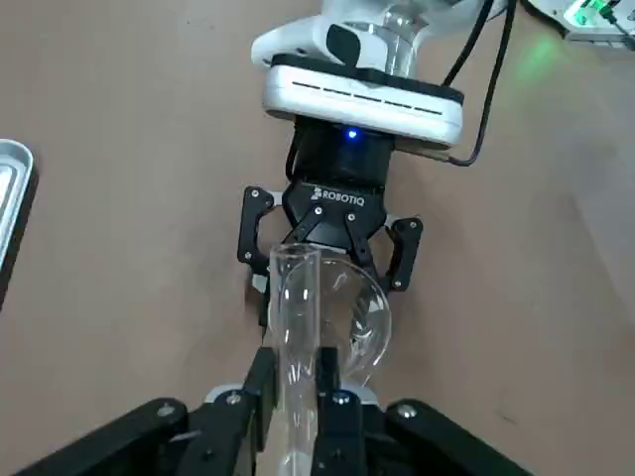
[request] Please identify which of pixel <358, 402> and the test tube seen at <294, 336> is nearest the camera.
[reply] pixel <358, 402>
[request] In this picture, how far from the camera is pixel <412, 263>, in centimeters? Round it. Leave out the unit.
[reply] 30
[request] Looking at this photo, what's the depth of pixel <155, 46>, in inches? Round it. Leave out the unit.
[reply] 17
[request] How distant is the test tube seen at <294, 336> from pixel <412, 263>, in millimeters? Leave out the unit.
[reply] 180
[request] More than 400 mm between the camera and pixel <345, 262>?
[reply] No
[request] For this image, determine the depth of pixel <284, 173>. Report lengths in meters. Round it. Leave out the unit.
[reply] 0.39
